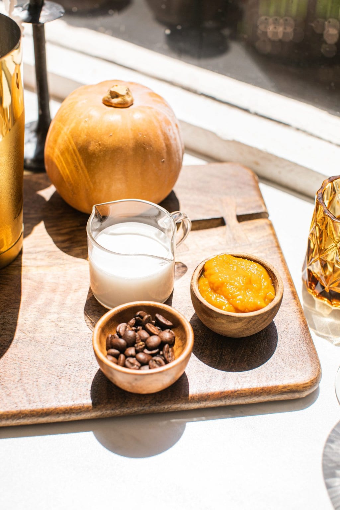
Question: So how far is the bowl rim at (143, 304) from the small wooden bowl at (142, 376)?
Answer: 77 millimetres

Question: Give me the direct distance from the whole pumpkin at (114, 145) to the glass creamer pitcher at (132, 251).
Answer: Best guess: 116 millimetres.

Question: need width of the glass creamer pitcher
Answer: Close to 81 millimetres.

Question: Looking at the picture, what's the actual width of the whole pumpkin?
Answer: 134 millimetres

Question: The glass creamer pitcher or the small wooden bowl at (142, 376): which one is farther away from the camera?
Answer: I'd go with the glass creamer pitcher.

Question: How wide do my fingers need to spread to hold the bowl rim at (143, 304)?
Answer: It measures about 80 millimetres.

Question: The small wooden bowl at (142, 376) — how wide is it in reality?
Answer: Just about 78 millimetres.

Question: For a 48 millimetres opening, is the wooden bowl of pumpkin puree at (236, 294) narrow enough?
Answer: no

